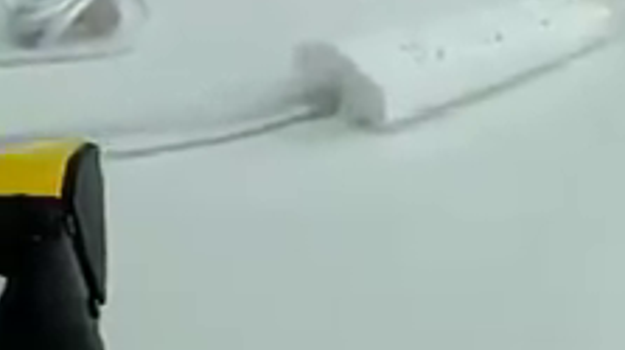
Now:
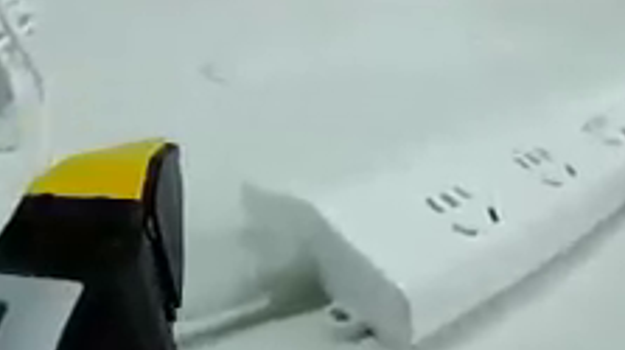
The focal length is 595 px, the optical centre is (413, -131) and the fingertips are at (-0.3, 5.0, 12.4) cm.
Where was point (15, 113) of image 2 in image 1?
[124, 31]
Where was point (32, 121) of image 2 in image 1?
[140, 35]
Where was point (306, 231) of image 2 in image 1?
[338, 67]
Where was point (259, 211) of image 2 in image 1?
[305, 58]
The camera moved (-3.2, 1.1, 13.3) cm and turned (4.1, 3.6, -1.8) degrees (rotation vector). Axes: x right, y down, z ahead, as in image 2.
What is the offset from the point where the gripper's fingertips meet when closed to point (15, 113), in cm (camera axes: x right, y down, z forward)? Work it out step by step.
In image 1: (124, 31)
Lens distortion: too large to triangulate
Depth by eye: about 25.3 cm
Right of the camera: about -21.9 cm
Down from the camera: about 13.4 cm
Offset = (right, down, depth) - fingertips = (-21.9, 13.4, 25.3) - (-0.3, 5.0, 12.4) = (-21.6, 8.4, 12.9) cm
If I closed now, would that point be between the fingertips? no
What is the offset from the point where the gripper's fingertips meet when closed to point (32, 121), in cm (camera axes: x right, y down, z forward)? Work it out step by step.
In image 1: (140, 35)
Lens distortion: too large to triangulate
Depth by eye: about 25.2 cm
Right of the camera: about -20.6 cm
Down from the camera: about 13.6 cm
Offset = (right, down, depth) - fingertips = (-20.6, 13.6, 25.2) - (-0.3, 5.0, 12.4) = (-20.3, 8.6, 12.8) cm
If I closed now, would that point be between the fingertips? no
